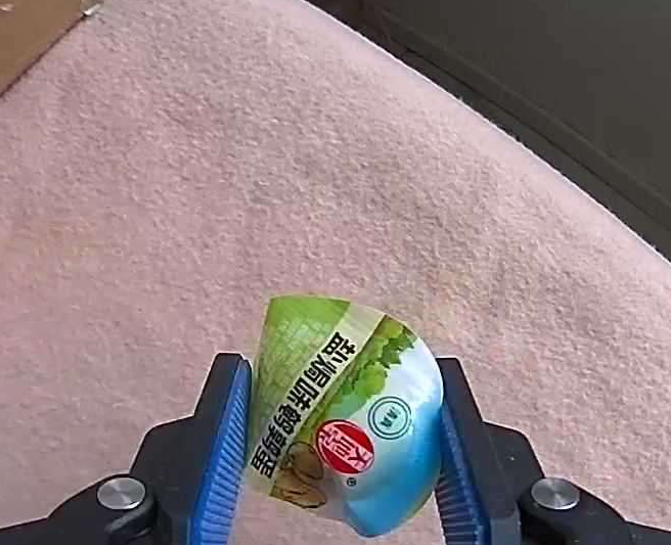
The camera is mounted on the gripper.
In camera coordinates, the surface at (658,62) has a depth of 0.619 m.
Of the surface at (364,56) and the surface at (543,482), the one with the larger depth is the surface at (364,56).
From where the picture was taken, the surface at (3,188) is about 0.198 m away.
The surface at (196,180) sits 0.192 m from the camera.
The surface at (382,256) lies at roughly 0.180 m from the camera.
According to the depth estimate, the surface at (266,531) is 0.162 m from the camera.
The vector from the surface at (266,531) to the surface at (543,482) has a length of 0.100 m.
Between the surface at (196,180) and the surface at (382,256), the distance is 0.063 m.
